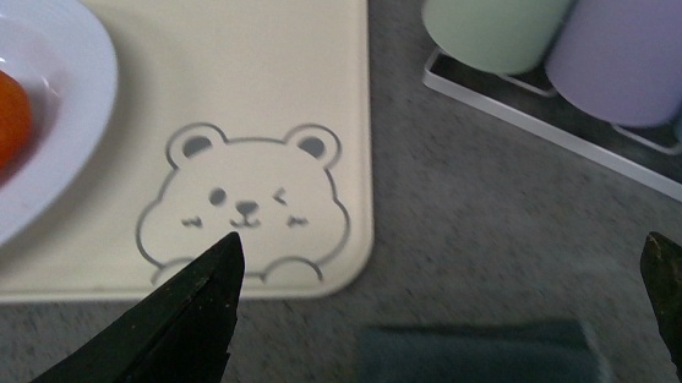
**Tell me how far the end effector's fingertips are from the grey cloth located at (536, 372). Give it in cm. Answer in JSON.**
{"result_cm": 16.7}

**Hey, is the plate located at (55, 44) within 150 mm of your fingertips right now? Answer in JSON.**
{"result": false}

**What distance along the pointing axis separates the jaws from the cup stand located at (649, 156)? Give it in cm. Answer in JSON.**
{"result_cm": 19.4}

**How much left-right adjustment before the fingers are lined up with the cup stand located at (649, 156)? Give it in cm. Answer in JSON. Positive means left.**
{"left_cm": -16.0}

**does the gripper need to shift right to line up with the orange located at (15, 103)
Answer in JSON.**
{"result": false}

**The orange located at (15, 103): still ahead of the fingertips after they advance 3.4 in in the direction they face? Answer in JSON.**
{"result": true}

